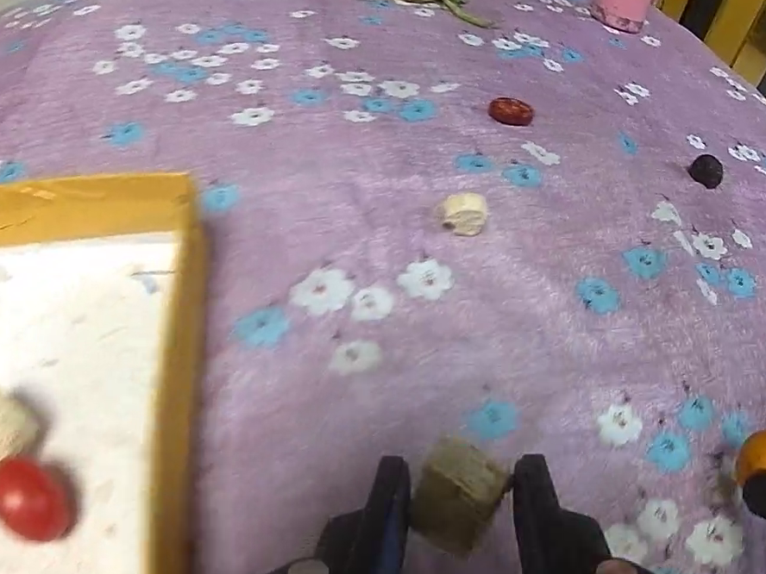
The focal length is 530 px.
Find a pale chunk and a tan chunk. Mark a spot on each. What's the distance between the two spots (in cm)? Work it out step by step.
Pale chunk: at (465, 213), depth ≈ 24.7 cm
Tan chunk: at (459, 504), depth ≈ 10.8 cm
Offset across the image ≈ 9.3 cm
Depth offset = 24.7 - 10.8 = 13.9 cm
Total distance = √(offset across the image² + depth offset²) = √(9.3² + 13.9²) = 16.7 cm
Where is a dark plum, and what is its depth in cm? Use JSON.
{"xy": [706, 170], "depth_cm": 33.8}
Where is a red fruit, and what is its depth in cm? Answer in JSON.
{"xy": [32, 500], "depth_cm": 12.2}
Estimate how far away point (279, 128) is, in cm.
28.3
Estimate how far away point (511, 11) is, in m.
0.48
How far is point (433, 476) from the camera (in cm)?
10.9
